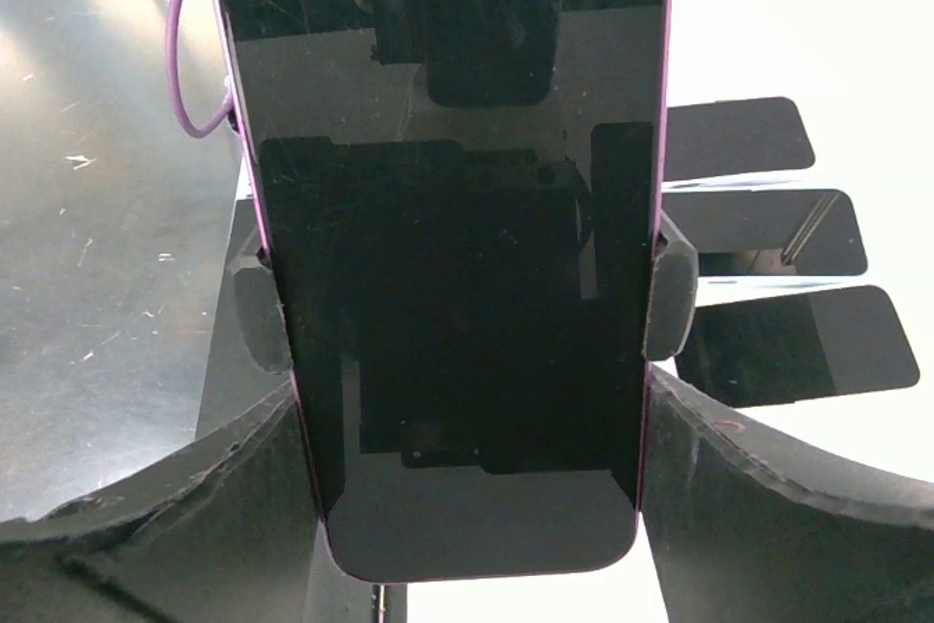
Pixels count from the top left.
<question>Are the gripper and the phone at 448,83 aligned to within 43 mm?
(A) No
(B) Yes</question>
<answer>A</answer>
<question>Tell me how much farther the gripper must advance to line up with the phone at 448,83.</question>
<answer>12 mm.</answer>
